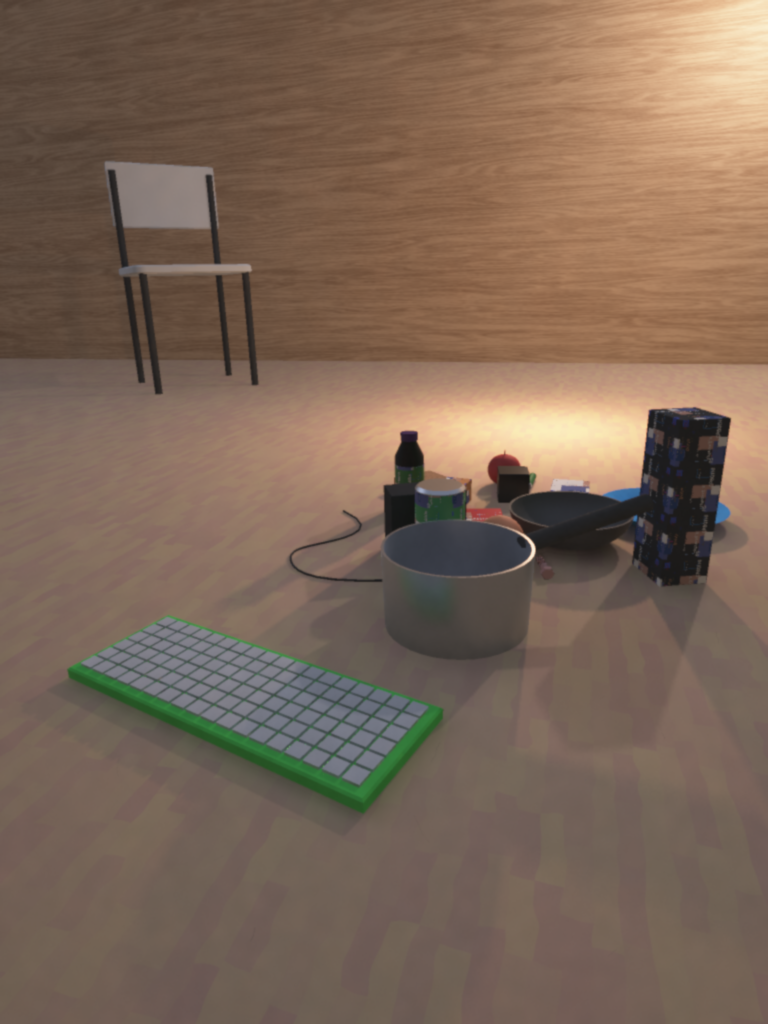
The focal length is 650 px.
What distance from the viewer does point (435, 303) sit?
125.86 inches

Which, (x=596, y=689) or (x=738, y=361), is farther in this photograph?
(x=738, y=361)

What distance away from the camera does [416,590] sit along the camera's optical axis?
66.8cm

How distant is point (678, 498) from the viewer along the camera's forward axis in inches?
31.14

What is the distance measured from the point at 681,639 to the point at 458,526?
0.278 metres

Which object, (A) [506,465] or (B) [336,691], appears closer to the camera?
(B) [336,691]

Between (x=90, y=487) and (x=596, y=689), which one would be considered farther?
(x=90, y=487)

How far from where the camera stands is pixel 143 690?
61.1 cm

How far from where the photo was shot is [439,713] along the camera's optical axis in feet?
1.891

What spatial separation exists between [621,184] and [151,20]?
237.3 centimetres

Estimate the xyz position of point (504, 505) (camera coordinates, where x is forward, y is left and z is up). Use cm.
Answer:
(114.6, -21.2, 1.1)

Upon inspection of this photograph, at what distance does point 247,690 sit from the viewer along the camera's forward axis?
1.992 feet

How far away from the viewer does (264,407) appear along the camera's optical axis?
7.049 ft

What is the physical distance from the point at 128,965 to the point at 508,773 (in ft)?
0.953

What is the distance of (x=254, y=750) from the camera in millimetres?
533

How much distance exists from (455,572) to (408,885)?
43.8cm

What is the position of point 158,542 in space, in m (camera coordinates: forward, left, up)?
(1.017, 0.352, -0.048)
